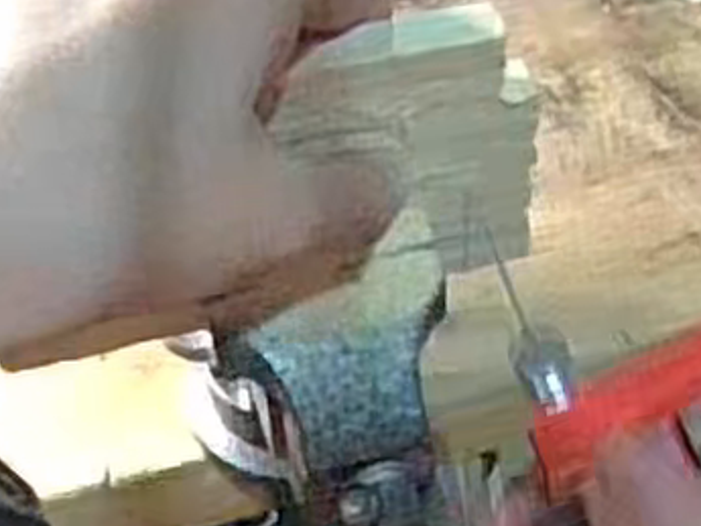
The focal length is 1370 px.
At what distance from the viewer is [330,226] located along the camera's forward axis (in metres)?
0.244

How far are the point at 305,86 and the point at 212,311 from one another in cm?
5.4

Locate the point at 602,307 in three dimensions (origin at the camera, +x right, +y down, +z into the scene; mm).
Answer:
(76, 14, 411)

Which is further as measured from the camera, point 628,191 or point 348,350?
point 628,191

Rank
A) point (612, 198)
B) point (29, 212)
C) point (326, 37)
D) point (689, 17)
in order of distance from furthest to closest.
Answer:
point (689, 17) → point (612, 198) → point (326, 37) → point (29, 212)

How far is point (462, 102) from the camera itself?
279 mm

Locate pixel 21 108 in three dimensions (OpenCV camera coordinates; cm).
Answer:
(-4.7, -2.2, 20.9)

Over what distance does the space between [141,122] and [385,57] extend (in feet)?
0.224

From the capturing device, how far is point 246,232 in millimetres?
228

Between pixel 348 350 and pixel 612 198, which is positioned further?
pixel 612 198

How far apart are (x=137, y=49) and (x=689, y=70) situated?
31.0 centimetres

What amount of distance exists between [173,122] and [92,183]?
0.62 inches

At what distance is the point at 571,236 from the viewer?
1.408 ft

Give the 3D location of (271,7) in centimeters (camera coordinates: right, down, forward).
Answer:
(-1.2, -4.1, 22.7)

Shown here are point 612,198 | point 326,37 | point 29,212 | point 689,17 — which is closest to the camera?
point 29,212

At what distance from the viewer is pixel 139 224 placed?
0.710 ft

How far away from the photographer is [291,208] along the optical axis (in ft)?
0.769

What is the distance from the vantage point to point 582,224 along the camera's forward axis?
1.418 feet

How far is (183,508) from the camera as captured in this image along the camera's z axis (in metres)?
0.389

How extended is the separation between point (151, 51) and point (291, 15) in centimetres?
2.7

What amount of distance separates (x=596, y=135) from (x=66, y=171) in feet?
0.922

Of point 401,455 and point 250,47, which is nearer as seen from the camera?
point 250,47

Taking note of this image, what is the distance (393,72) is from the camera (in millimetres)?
270
